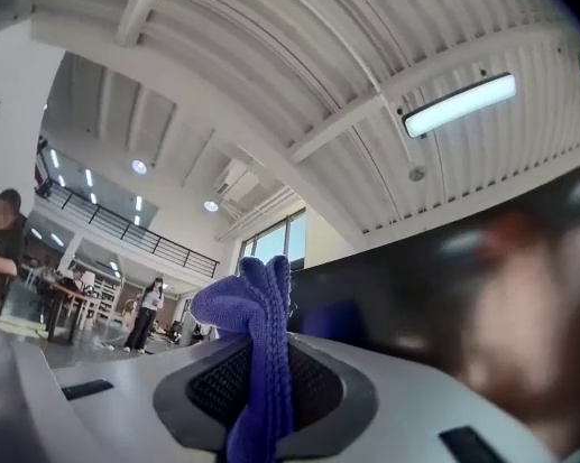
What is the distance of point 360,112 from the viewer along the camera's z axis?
1239mm

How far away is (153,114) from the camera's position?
148.37 inches

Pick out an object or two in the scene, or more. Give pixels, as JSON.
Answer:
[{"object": "dark fridge", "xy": [443, 286]}, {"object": "blue cloth", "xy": [248, 297]}]

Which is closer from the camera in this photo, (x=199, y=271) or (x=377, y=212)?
(x=377, y=212)

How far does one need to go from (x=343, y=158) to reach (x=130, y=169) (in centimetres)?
734.4

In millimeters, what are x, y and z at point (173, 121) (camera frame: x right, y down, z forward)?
(-3429, -3496, 4076)

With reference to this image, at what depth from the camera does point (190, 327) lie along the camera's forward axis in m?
5.248

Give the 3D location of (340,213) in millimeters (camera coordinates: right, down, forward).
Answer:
(692, -250, 2320)

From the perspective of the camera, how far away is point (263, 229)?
6402 millimetres

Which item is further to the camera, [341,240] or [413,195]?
[341,240]

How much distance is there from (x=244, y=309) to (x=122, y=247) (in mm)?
6585

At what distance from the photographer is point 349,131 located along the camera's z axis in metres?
1.581

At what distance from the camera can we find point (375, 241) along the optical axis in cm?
279.1

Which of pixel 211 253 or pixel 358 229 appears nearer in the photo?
pixel 358 229

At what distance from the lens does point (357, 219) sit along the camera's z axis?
104.04 inches

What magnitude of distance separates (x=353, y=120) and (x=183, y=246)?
6703 millimetres

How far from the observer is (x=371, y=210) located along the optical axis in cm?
246.1

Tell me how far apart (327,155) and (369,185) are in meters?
0.715
